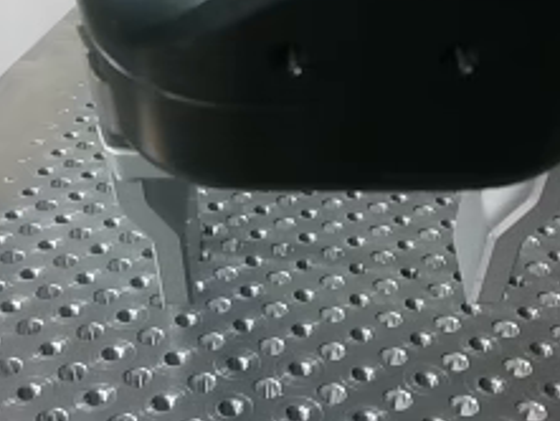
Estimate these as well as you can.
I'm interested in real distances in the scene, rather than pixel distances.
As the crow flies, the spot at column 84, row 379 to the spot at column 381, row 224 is 144 mm.
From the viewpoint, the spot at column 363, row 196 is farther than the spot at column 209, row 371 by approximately 104 mm.
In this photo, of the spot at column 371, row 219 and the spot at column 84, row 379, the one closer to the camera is the spot at column 84, row 379.
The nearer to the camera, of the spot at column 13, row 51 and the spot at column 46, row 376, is the spot at column 46, row 376.
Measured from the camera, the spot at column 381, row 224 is 323 mm away.
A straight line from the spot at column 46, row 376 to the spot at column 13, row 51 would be 1118 mm long.
